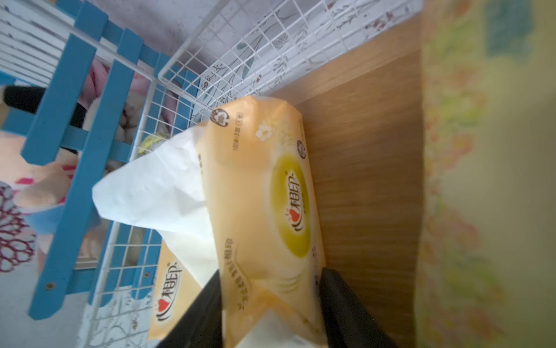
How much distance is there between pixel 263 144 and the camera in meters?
0.10

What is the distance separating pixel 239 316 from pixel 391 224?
3.05 inches

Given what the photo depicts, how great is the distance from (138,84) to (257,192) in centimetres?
27.6

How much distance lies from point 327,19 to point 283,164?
15.6cm

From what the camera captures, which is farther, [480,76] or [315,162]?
[315,162]

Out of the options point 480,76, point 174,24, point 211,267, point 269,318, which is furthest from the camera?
point 174,24

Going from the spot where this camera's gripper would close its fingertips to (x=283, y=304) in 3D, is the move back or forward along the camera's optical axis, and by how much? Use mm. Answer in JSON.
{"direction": "back", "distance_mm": 18}

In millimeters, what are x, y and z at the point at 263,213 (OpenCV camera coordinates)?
(-5, 18, 85)

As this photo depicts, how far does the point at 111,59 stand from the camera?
247 millimetres

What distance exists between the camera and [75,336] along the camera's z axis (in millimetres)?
452

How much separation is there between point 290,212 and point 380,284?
0.05 metres

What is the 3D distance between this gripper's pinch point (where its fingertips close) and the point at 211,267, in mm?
37

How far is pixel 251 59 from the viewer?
23.8 cm

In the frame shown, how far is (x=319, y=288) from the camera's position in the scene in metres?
0.09

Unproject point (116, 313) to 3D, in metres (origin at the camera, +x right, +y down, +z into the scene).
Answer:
(-0.249, 0.208, 0.303)

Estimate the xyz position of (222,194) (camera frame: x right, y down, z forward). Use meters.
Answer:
(-0.023, 0.010, 0.085)

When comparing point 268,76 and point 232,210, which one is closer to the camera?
point 232,210

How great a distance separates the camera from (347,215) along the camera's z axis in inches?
4.30

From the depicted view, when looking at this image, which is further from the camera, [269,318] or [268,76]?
[268,76]

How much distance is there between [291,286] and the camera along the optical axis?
8.1cm

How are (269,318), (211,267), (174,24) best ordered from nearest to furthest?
(269,318), (211,267), (174,24)

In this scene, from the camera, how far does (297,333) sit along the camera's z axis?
77mm

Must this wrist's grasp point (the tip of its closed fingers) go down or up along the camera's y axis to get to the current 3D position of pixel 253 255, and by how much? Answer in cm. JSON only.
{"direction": "up", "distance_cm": 1.8}

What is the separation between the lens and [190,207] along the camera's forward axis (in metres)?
0.10

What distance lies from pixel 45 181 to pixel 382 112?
0.33 m

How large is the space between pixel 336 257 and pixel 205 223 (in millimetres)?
73

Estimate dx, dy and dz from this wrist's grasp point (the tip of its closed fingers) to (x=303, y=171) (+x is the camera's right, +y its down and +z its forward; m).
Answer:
(0.016, -0.050, 0.017)
